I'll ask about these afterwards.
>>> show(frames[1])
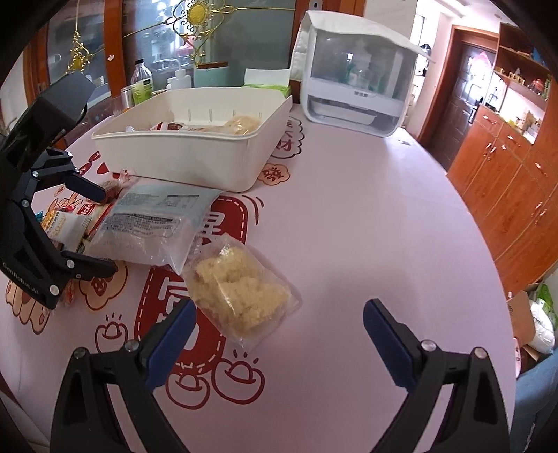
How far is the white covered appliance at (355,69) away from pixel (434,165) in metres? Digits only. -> 0.307
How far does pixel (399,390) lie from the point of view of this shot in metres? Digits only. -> 0.138
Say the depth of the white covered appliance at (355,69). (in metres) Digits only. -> 0.341
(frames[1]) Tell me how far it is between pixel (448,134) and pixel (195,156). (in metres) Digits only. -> 3.148
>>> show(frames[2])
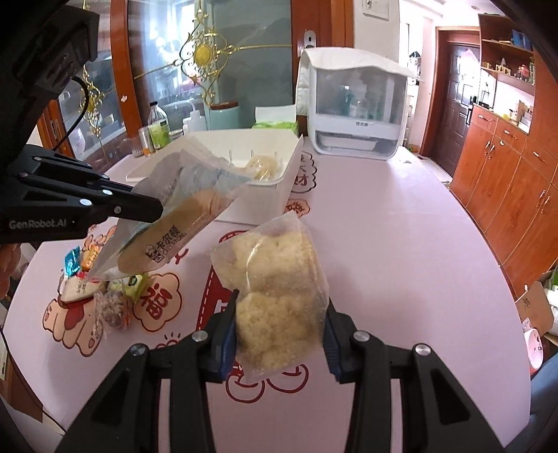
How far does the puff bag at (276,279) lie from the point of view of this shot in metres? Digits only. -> 0.105
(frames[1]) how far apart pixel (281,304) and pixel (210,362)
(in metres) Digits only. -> 0.079
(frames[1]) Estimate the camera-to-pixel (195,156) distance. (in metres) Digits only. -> 0.231
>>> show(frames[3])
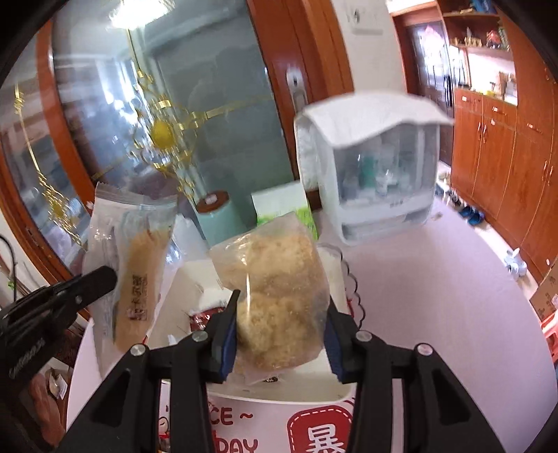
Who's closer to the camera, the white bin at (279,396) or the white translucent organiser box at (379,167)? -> white bin
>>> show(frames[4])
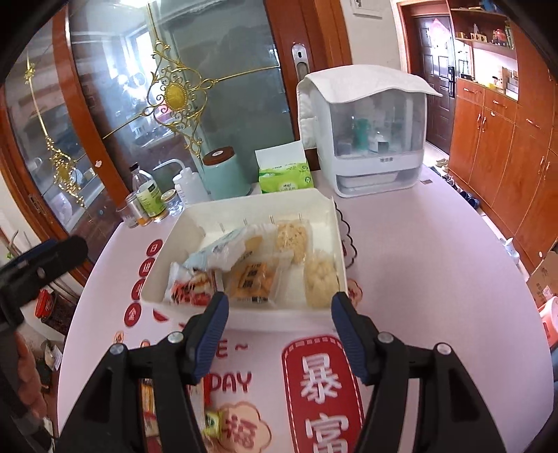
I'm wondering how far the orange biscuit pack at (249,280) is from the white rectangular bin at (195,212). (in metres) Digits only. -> 0.226
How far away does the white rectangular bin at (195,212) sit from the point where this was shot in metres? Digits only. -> 0.450
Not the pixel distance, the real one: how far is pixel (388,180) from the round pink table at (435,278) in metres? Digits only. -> 0.267
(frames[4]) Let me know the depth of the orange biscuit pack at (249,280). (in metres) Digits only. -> 0.325
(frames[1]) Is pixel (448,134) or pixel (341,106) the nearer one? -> pixel (341,106)
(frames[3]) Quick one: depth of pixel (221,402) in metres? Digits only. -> 0.261
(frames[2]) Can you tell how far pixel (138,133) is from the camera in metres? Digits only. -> 0.640
